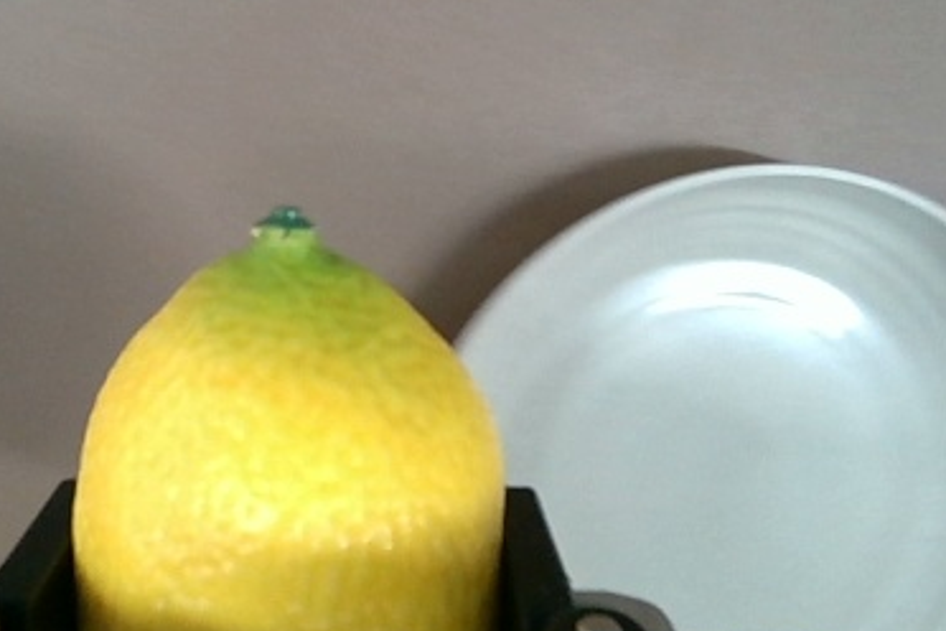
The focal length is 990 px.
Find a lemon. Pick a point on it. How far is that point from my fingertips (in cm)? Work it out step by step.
Where the fingertips would meet: at (297, 559), depth ≈ 16.4 cm
Lemon: at (291, 494), depth ≈ 12.0 cm
Forward = object depth − fingertip depth = 12.0 − 16.4 = -4.4 cm
Right of the fingertips ≈ 0.2 cm
Down from the fingertips ≈ -2.5 cm
Straight-line distance = √(forward² + right² + down²) = √((-4.4)² + 0.2² + (-2.5)²) = 5.1 cm
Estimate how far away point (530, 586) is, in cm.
12.6
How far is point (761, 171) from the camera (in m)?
0.259
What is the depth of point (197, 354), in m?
0.131
